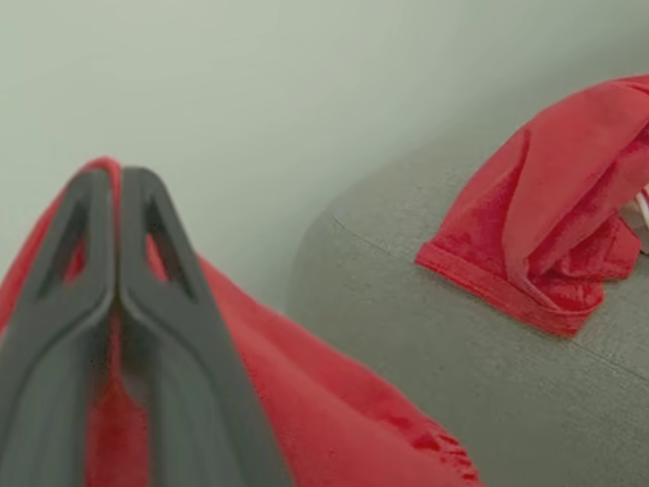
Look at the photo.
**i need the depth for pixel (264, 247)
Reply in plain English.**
In camera coordinates, pixel (264, 247) has a depth of 84.7 cm.

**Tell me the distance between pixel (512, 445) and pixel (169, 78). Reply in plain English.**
The estimated distance from pixel (169, 78) to pixel (512, 445) is 39.7 cm.

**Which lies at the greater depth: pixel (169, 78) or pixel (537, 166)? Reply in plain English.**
Between pixel (169, 78) and pixel (537, 166), the more distant from the lens is pixel (169, 78).

